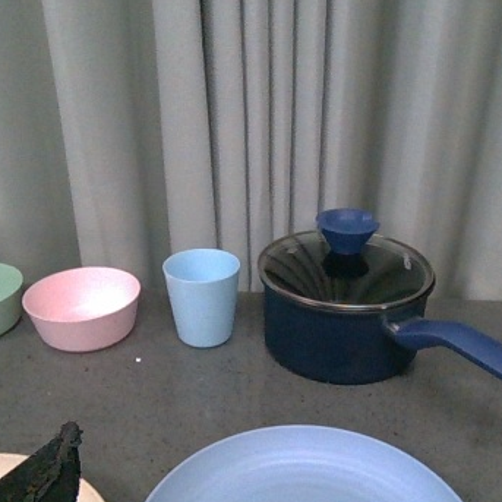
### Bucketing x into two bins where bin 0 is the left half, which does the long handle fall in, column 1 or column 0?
Column 1

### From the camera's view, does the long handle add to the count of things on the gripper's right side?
Yes

